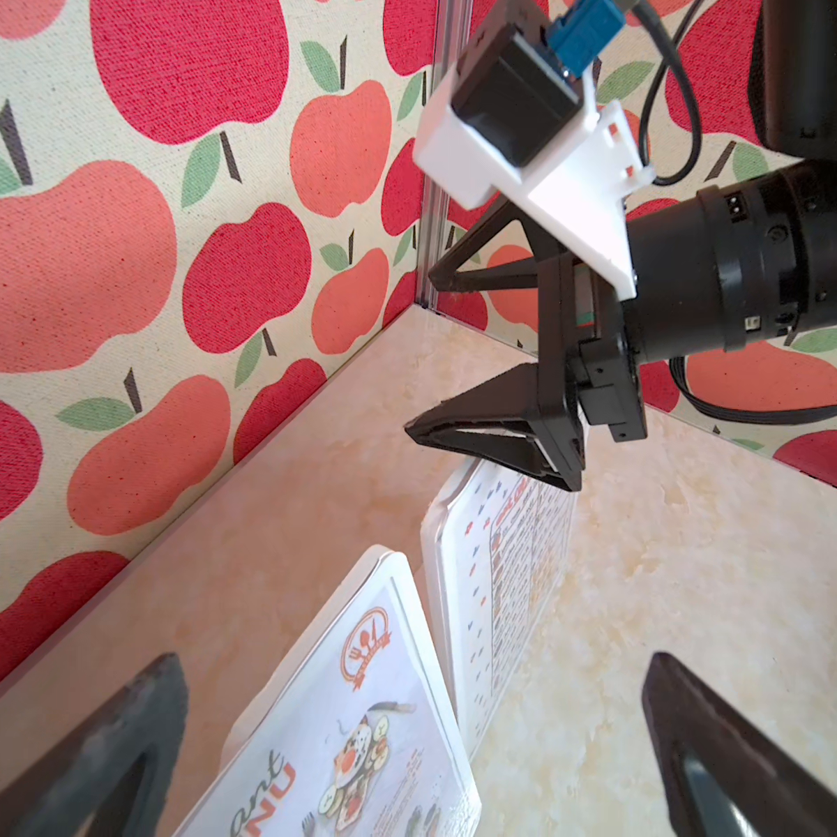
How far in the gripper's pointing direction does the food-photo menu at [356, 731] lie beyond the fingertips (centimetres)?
5.8
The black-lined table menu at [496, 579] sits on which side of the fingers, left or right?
right
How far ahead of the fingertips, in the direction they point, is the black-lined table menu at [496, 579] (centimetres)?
16.0
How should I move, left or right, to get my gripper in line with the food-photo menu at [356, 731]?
left
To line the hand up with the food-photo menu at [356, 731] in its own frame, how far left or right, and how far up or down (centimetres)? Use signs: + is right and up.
[-2.5, -11.6]
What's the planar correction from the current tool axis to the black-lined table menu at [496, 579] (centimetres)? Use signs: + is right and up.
[5.1, -13.9]
